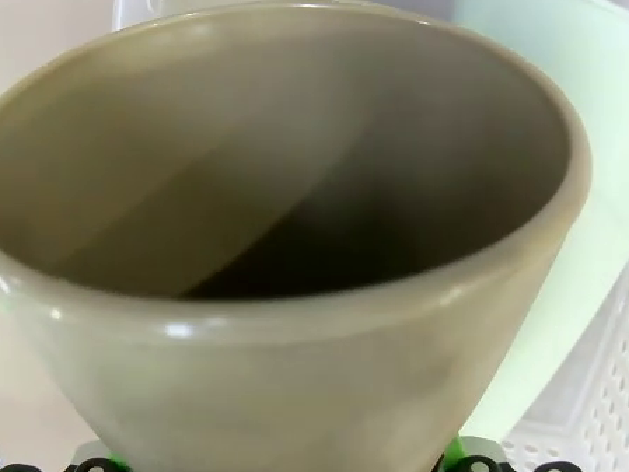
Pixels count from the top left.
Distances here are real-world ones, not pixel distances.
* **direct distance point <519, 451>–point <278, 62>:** 21.8 cm
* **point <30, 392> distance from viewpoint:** 32.6 cm
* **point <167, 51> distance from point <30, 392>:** 32.9 cm
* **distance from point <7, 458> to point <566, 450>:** 43.9 cm
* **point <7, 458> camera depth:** 36.9 cm
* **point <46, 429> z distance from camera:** 33.3 cm
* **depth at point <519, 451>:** 22.6 cm
